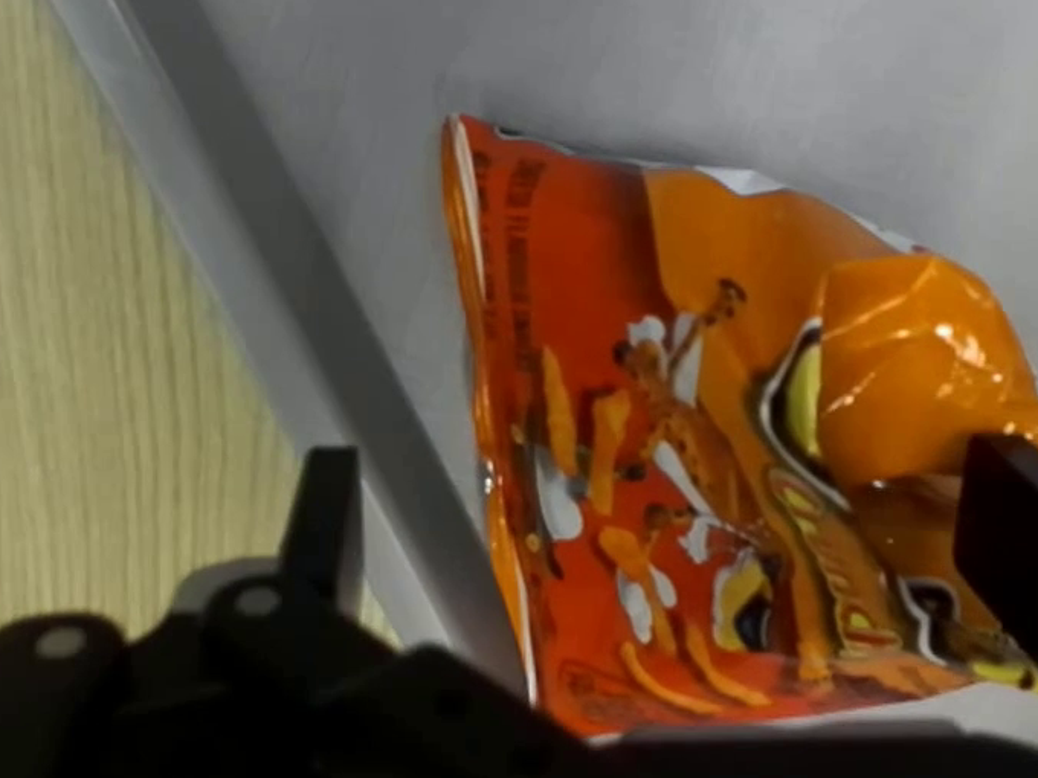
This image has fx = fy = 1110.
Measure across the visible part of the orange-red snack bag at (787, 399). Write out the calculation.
True span ≈ 8.9 cm
Edges: (478, 434), (1030, 372)
Span in the image = √((1030 - 478)² + (434 - 372)²) = 555 px
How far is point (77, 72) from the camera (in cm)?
20.1
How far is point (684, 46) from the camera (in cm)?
19.8
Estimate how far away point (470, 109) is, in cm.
20.1
